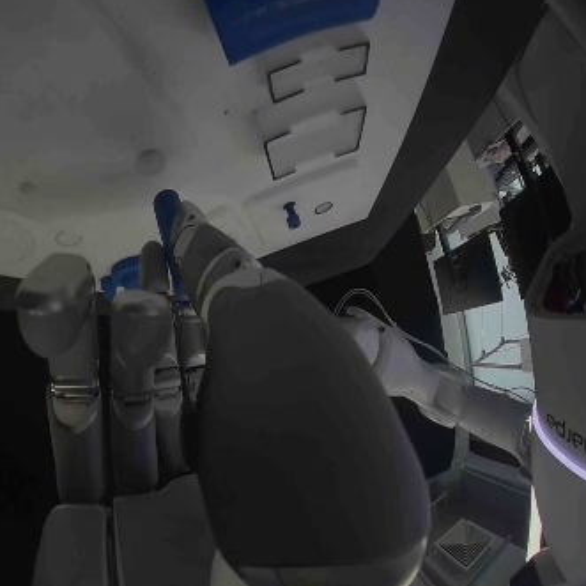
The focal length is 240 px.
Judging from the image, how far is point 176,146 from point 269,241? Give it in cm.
The distance is about 20.5 cm.
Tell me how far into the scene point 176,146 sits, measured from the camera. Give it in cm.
Approximately 11.9 cm.
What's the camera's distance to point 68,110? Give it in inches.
Point 68,110 sits about 2.4 in away.
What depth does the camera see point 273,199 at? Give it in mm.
The depth is 221 mm.
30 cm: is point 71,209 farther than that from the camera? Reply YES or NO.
NO
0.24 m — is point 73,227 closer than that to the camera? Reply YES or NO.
YES
